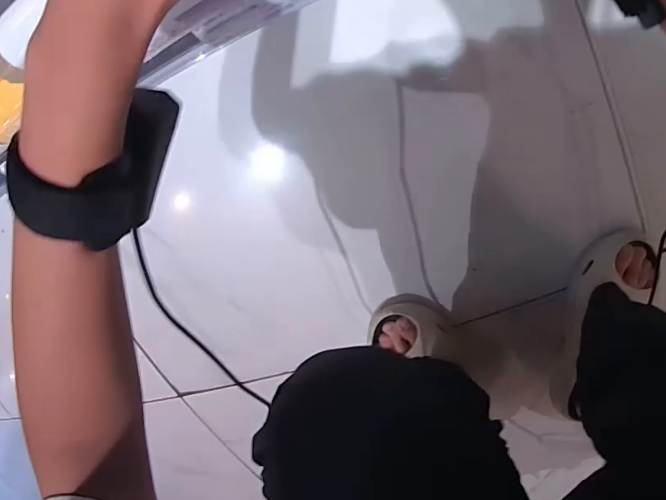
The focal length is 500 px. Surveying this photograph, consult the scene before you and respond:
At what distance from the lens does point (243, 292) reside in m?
0.699

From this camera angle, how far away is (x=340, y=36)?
0.494 m

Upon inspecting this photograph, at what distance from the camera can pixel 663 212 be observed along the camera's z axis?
50.9 cm

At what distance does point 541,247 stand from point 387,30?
311 millimetres

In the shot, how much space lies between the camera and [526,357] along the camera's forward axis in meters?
0.648

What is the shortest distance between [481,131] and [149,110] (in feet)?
1.239

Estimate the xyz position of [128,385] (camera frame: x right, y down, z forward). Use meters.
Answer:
(-0.116, 0.076, 0.251)

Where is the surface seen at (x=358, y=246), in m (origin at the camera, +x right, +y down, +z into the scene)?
(0.031, -0.004, 0.617)

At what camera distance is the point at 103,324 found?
220 millimetres

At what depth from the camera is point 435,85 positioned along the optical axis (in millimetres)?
497

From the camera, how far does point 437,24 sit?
46.6 cm

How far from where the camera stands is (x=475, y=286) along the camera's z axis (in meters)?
0.608

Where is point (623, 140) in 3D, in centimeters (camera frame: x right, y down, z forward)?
(32.0, -11.8, 47.8)

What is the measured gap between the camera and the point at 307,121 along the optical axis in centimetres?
54.9

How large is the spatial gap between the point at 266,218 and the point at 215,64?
197 mm

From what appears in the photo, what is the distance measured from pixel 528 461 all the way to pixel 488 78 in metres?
0.655
